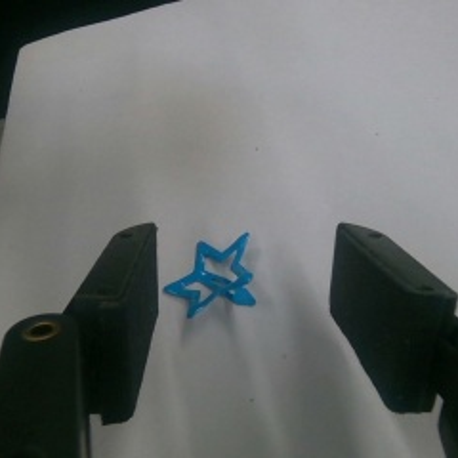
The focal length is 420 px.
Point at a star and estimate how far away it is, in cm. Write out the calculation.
Pixel: (228, 289)
Edges: (173, 283), (246, 270)
Span in pixels = sqrt((246 - 173)^2 + (283 - 270)^2) = 74 px
True span ≈ 2.3 cm
Depth = focal length * true span / span in pixels = 420 * 2.3 / 74 = 13.1 cm
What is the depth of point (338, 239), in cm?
8.8
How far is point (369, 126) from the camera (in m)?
0.16
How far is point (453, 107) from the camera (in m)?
0.16
